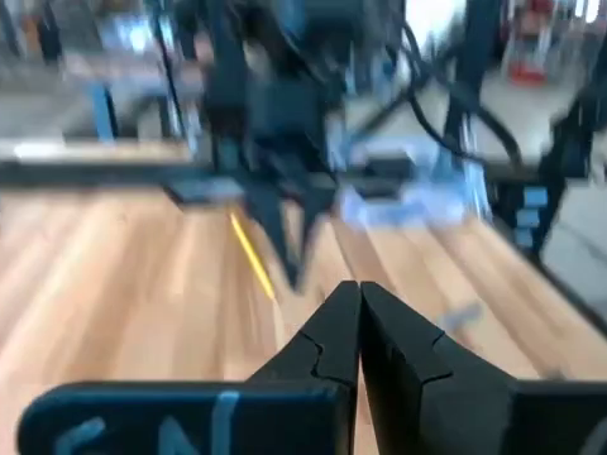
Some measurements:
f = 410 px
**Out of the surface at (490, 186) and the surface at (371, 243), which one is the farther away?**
the surface at (490, 186)

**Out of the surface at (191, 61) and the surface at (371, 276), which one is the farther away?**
the surface at (191, 61)

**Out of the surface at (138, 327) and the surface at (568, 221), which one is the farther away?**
the surface at (568, 221)

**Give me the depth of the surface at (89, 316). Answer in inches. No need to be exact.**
15 in

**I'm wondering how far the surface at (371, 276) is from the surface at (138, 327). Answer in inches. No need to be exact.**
10 in

